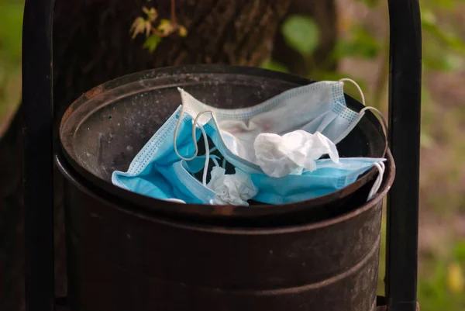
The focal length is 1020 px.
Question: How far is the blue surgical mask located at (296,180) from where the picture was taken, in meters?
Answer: 0.922

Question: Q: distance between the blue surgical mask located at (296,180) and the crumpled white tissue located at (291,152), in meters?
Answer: 0.034

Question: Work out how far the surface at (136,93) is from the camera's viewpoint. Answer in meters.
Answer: 1.042

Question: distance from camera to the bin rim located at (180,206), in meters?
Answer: 0.815

